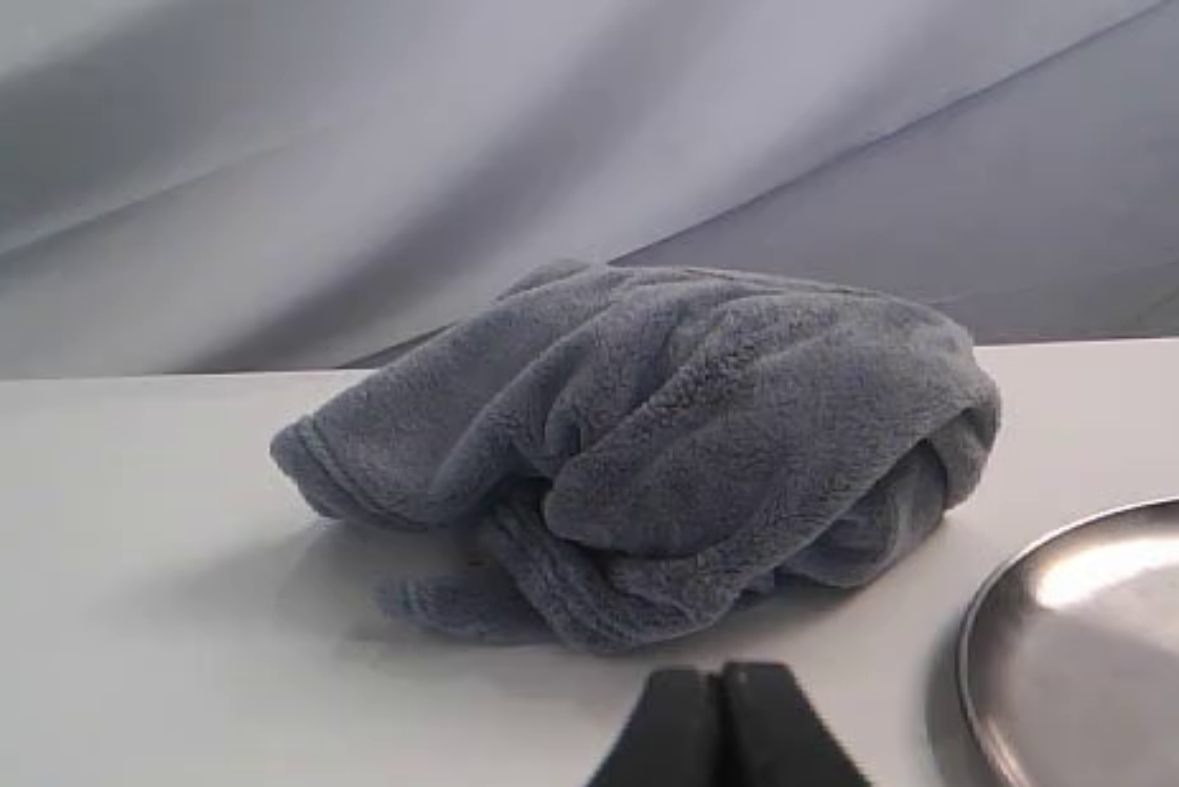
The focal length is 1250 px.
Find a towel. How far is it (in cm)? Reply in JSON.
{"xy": [665, 441], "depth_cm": 41.7}
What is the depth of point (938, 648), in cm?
44.9
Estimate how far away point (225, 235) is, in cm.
111.8
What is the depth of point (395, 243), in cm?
112.1
